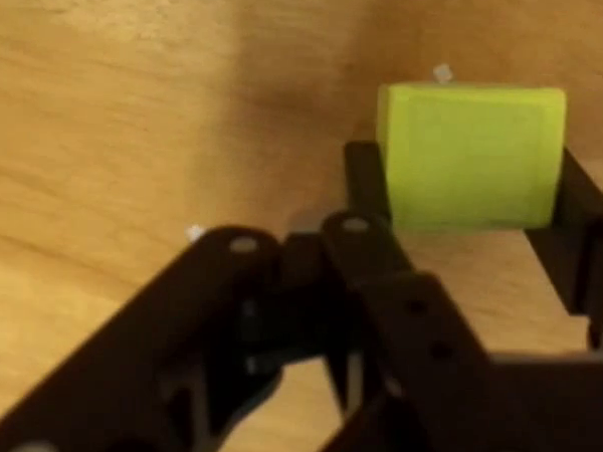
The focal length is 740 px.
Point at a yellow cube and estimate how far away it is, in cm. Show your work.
Pixel: (473, 156)
Edges: (381, 156), (563, 156)
Size in pixels = 563 - 381 = 182 px
Physical size ~ 3.7 cm
Depth = focal length * physical size / size in pixels = 740 * 3.7 / 182 = 15.0 cm
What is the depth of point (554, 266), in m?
0.154
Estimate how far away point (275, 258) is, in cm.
12.1
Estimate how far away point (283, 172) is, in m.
0.203
